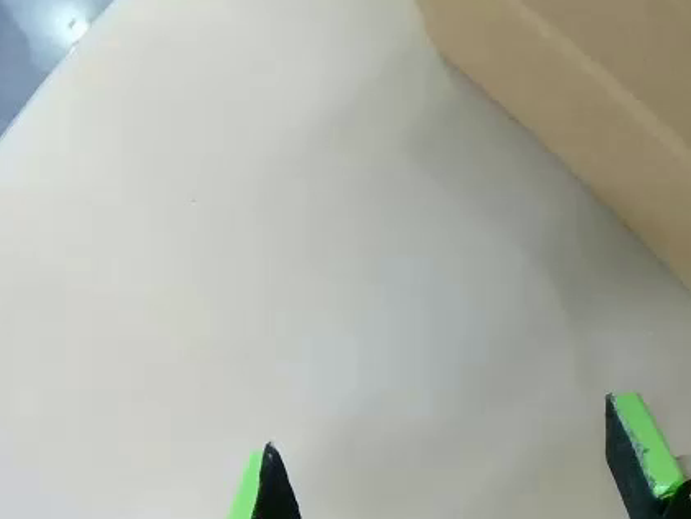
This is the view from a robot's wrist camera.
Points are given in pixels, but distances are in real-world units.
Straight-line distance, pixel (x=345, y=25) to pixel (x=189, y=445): 21.6 centimeters.
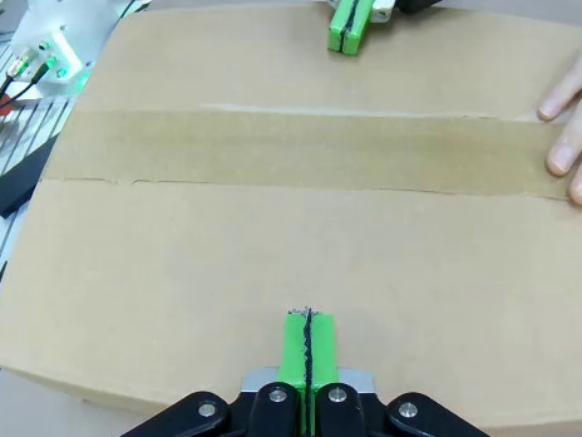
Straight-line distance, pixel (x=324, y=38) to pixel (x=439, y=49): 6.8 centimeters.
